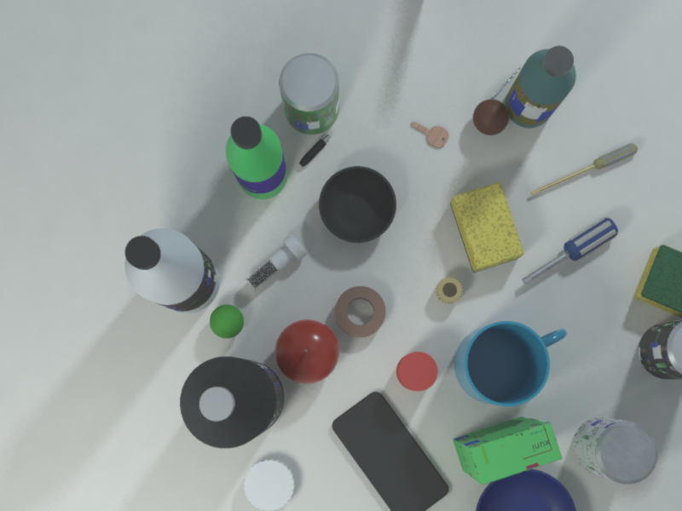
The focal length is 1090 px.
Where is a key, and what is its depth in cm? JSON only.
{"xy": [433, 134], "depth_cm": 130.3}
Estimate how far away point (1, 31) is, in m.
1.321
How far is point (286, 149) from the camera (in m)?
1.304
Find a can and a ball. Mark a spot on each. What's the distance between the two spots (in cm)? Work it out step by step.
Can: pixel (309, 93), depth: about 118.7 cm
Ball: pixel (490, 117), depth: about 126.6 cm
Difference across the image: about 20.9 cm
Depth difference = 126.6 - 118.7 = 7.9 cm
Straight-line distance = sqrt(difference across the image^2 + depth difference^2) = sqrt(20.9^2 + 7.9^2) = 22.3 cm
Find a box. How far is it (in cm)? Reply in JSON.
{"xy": [507, 449], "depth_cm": 109.0}
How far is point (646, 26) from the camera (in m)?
1.321
